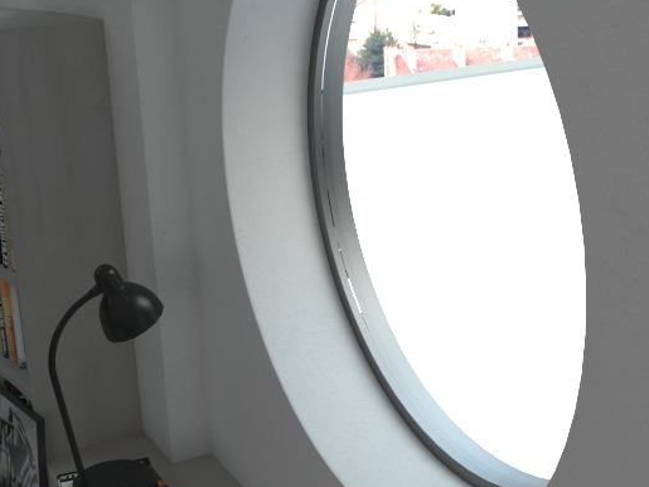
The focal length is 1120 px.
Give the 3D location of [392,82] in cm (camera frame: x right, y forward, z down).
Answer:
(123, 2013, -291)

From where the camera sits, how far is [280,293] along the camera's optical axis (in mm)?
3099

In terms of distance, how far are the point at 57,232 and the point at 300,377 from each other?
0.96 m

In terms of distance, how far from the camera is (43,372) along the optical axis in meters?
3.53

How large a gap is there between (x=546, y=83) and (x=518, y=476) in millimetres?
7419

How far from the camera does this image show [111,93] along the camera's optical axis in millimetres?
3408

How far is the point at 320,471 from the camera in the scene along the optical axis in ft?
9.34

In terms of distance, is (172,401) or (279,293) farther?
(172,401)

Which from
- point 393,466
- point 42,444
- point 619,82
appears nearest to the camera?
point 619,82

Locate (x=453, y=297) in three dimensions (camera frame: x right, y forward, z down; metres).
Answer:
(2.26, 19.66, 0.94)

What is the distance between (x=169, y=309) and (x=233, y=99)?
29.2 inches

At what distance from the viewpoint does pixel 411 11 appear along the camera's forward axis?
29008 millimetres

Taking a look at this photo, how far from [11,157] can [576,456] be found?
205 centimetres

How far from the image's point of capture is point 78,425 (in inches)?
143

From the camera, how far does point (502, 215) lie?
67.9 ft

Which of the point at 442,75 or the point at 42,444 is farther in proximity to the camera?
the point at 442,75

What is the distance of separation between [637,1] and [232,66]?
5.06 ft

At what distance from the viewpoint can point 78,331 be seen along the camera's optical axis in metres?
3.56

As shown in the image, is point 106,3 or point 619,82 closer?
point 619,82

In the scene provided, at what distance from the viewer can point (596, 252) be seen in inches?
68.8

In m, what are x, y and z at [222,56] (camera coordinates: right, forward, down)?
(-0.27, 2.93, -0.49)

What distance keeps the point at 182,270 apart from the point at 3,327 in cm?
83

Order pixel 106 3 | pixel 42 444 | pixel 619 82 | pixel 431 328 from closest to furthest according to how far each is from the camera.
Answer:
pixel 619 82 → pixel 106 3 → pixel 42 444 → pixel 431 328
